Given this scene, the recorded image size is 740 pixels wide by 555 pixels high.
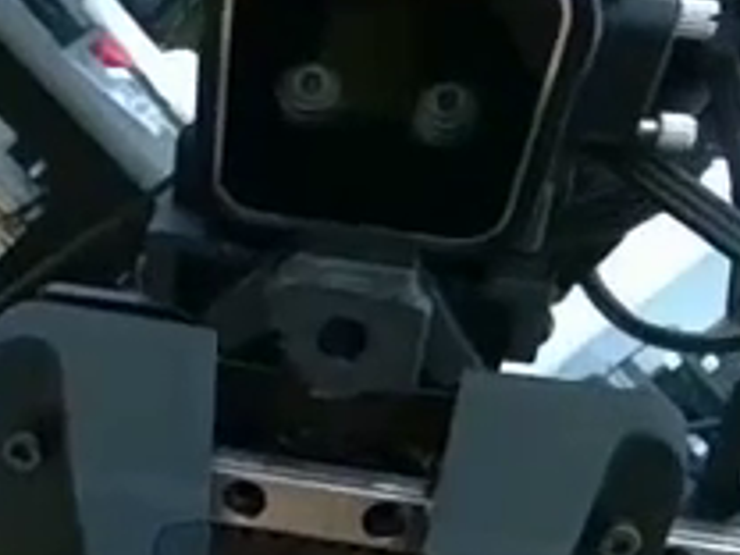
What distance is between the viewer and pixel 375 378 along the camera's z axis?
0.158 metres

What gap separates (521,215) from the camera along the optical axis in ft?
0.551

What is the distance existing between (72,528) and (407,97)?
0.238 ft

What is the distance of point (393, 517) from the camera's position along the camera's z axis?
163mm

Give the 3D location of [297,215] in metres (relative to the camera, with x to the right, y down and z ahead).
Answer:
(-0.011, -0.008, 0.167)

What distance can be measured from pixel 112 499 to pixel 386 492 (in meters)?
0.043

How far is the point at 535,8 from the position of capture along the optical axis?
0.508ft

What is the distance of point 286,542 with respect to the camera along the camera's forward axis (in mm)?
168

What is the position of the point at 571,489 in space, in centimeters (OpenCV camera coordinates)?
(2.3, 2.5, 13.4)

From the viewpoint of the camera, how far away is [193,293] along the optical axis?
164mm

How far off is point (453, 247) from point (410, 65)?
0.026 m

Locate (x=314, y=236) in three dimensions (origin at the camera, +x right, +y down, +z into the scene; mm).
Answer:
(-8, -5, 166)

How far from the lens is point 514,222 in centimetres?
16.8

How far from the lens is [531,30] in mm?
156

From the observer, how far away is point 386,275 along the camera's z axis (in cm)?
16.3
